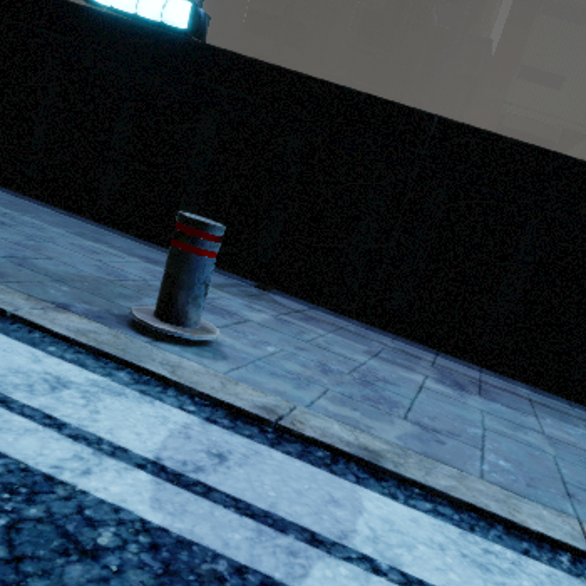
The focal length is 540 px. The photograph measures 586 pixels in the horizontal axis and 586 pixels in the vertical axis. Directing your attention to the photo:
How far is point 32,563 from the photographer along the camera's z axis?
1.03 m

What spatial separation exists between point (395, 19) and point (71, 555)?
209ft

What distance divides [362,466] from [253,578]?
0.87m

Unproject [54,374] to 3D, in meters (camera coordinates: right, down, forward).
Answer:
(-0.83, 0.31, 1.97)

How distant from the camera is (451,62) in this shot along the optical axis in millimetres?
61675

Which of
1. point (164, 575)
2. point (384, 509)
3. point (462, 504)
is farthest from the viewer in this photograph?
point (462, 504)

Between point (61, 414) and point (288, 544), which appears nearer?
point (288, 544)

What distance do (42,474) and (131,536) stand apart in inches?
12.1

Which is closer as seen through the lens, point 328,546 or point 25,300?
point 328,546

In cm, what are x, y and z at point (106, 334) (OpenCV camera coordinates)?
(-82, 21, 249)

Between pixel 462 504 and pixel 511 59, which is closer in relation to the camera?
pixel 462 504

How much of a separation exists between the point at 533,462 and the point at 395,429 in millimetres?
781

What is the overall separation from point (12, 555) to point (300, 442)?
1.12 meters

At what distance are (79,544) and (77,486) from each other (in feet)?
0.75

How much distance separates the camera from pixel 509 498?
1939 mm

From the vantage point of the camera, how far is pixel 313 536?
4.46 feet

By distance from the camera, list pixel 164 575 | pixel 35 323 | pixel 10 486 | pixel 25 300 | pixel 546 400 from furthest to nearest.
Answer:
pixel 546 400
pixel 25 300
pixel 35 323
pixel 10 486
pixel 164 575

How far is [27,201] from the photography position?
6.07 meters

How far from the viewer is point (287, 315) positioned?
173 inches

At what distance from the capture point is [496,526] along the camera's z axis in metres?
1.75

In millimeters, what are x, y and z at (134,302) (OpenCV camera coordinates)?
(-910, 93, 3305)

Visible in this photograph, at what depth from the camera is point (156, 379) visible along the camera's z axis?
7.24 ft

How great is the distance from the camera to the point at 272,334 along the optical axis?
358 centimetres
